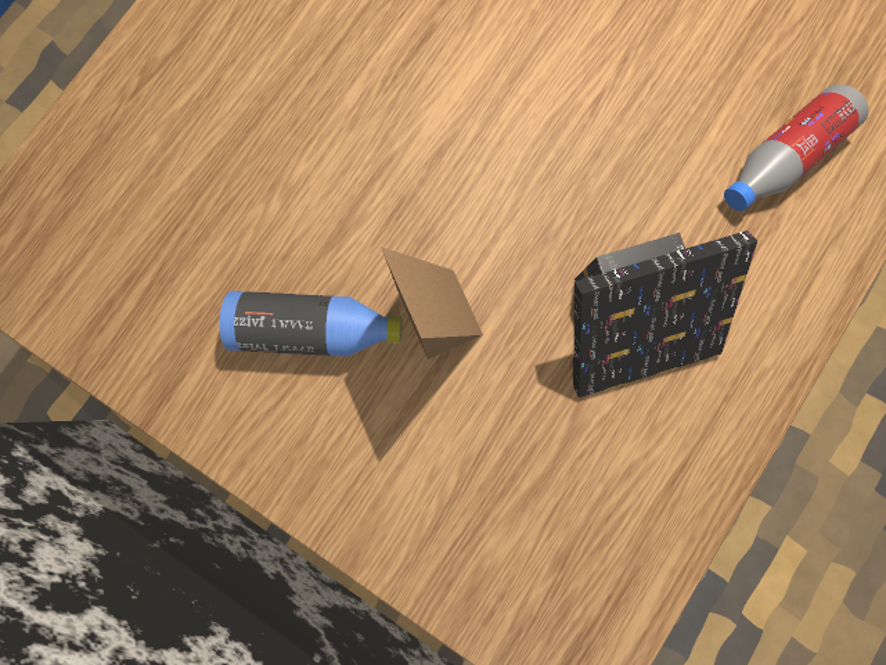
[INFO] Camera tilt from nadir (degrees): 8
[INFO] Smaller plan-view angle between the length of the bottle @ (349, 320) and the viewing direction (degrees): 87
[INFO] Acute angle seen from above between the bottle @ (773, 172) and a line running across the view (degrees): 40
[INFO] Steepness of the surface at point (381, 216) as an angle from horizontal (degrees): 0
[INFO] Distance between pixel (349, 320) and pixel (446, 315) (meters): 0.11
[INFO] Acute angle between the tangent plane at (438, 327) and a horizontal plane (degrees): 71
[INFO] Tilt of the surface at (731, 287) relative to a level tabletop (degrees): 56
